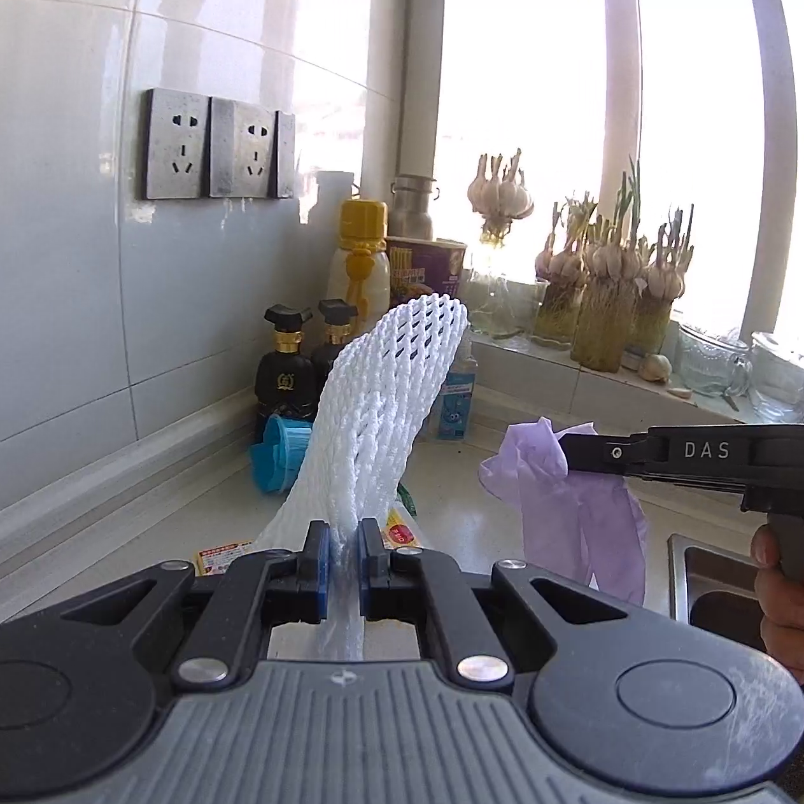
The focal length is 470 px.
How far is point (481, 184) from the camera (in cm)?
46.9
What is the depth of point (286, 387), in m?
0.417
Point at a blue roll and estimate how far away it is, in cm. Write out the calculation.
Position in the image: (276, 454)
Edge pixels: (265, 493), (287, 418)
Size in pixels = √((287 − 265)² + (493 − 418)²) = 78 px
Physical size ≈ 6.7 cm
Distance = focal length × physical size ÷ size in pixels = 470 × 6.7 ÷ 78 = 40.4 cm
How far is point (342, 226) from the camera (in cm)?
44.8
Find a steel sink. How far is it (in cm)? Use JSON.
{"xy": [690, 562], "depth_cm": 33.9}
